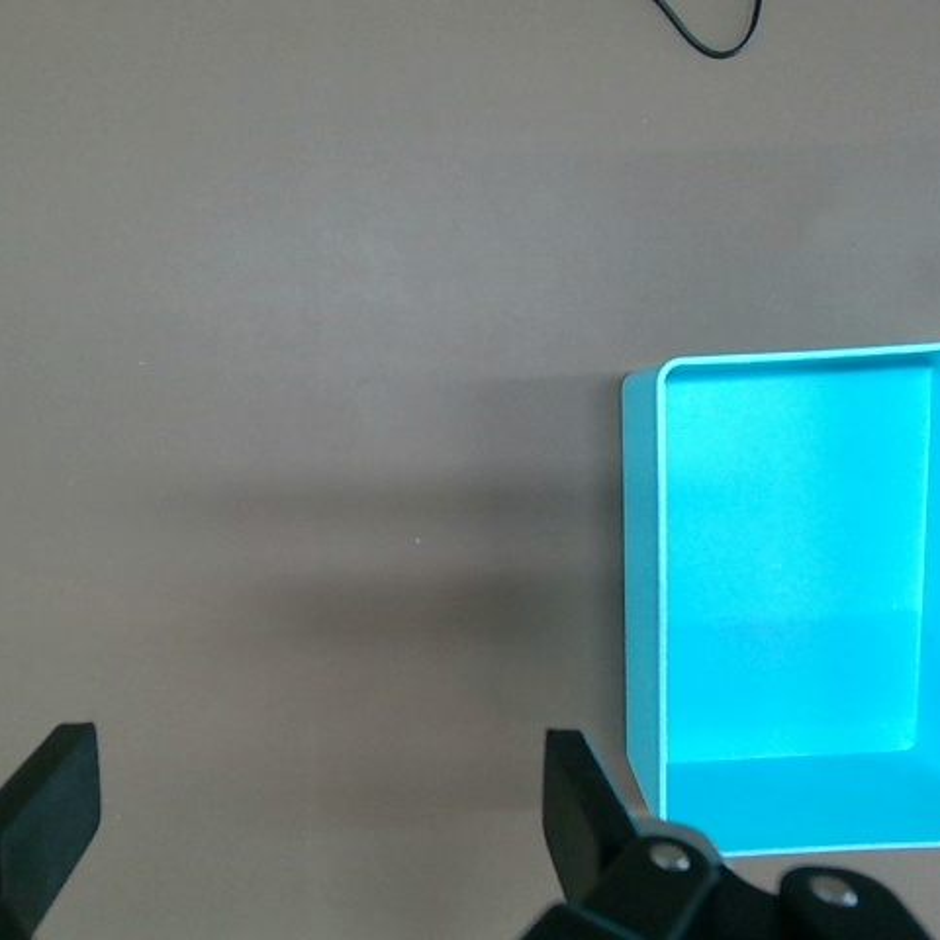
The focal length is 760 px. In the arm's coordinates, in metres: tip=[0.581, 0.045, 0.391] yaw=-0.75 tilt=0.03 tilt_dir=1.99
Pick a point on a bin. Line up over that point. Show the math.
Bin: at (639, 586)
Where the gripper would land: (373, 498)
Gap right in the image ≈ 0.183 m
Gap up in the image ≈ -0.057 m
Image right, in the arm's axes = (cos(yaw), sin(yaw)) = (cos(-0.75), sin(-0.75)) = (0.732, -0.682)
Image up, in the arm's axes = (-sin(yaw), cos(yaw)) = (0.682, 0.732)
Move = gap right × image right + gap up × image up = 0.183 × (0.732, -0.682) + (-0.057) × (0.682, 0.732) = (0.095, -0.167) m
New position = tip + move = (0.581, 0.045) + (0.095, -0.167) = (0.676, -0.122) m
Length of the move = √(0.095² + (-0.167)²) = 0.192 m
Lined up already (within 0.02 m)? 0.192 ≥ 0.02, so no
